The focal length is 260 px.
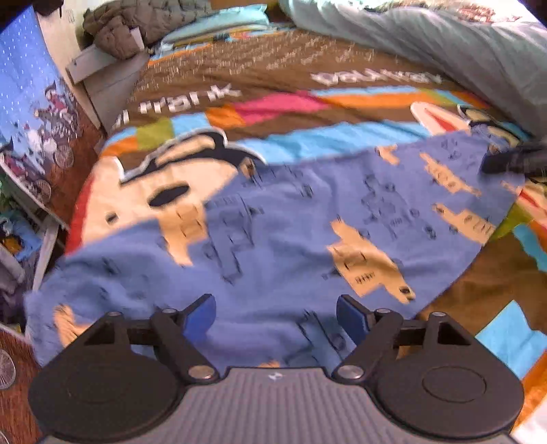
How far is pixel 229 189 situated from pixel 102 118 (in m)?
1.463

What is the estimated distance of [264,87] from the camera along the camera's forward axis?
1.481 feet

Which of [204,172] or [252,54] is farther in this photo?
[252,54]

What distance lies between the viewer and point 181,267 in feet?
0.600

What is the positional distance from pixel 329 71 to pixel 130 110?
458 millimetres

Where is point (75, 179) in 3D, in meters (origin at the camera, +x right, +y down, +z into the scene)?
(-0.746, -0.217, 0.706)

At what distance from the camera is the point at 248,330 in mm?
158

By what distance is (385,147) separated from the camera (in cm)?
28.7

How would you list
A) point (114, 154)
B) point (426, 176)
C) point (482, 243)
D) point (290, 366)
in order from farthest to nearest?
point (114, 154) > point (426, 176) > point (482, 243) > point (290, 366)

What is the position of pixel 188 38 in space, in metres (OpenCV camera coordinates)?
(-0.459, -1.044, 0.968)

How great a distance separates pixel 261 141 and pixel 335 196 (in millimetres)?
142

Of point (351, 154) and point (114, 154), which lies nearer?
point (351, 154)

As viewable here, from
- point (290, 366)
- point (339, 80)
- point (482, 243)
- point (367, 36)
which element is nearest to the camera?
point (290, 366)

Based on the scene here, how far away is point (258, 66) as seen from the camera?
1.843 feet

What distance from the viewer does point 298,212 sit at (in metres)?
0.227

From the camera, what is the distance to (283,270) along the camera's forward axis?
0.190 metres

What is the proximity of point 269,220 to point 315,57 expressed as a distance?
634 millimetres

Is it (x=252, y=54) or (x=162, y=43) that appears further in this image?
(x=162, y=43)

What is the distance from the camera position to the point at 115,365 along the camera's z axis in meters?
0.054

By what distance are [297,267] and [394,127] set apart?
0.955ft

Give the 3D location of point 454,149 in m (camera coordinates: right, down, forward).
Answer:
(0.265, -0.131, 0.294)

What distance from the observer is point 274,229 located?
21.5 centimetres

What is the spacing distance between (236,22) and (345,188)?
4.543 feet
